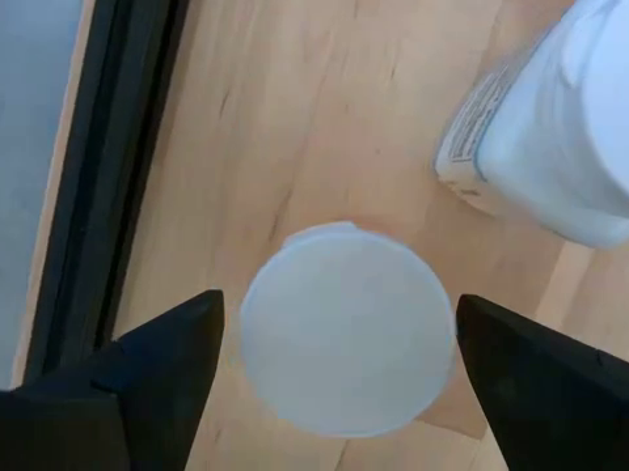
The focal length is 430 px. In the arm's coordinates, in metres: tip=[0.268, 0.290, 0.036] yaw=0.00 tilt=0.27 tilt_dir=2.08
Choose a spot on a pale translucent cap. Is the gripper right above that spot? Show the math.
Pale translucent cap: at (347, 326)
Where the gripper would land: (341, 313)
Error right in the picture ≈ 0.002 m
Error up in the picture ≈ 0.005 m (as if seen from straight overhead; perspective puts the point's pixel below the landing spot)
Picture right, in the arm's axes = (cos(yaw), sin(yaw)) = (cos(0.00), sin(0.00)) = (1.000, 0.000)
Picture up, in the arm's axes = (-sin(yaw), cos(yaw)) = (0.000, 1.000)
Move = error right * picture right + error up * picture up = 0.002 * (1.000, 0.000) + 0.005 * (0.000, 1.000) = (0.002, 0.005) m
Goal = tip + move = (0.268, 0.290) + (0.002, 0.005) = (0.270, 0.295) m
Length of the move = sqrt(0.002^2 + 0.005^2) = 0.005 m
Lined up (within 0.02 m)? 0.005 < 0.02, so yes
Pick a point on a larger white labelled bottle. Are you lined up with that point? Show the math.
Larger white labelled bottle: at (594, 124)
Where the gripper would land: (341, 313)
Error right in the picture ≈ 0.037 m
Error up in the picture ≈ 0.041 m
Picture right, in the arm's axes = (cos(yaw), sin(yaw)) = (cos(0.00), sin(0.00)) = (1.000, 0.000)
Picture up, in the arm's axes = (-sin(yaw), cos(yaw)) = (0.000, 1.000)
Move = error right * picture right + error up * picture up = 0.037 * (1.000, 0.000) + 0.041 * (0.000, 1.000) = (0.037, 0.041) m
Goal = tip + move = (0.268, 0.290) + (0.037, 0.041) = (0.305, 0.331) m
Length of the move = sqrt(0.037^2 + 0.041^2) = 0.055 m
Lined up (within 0.02 m)? 0.055 >= 0.02, so no
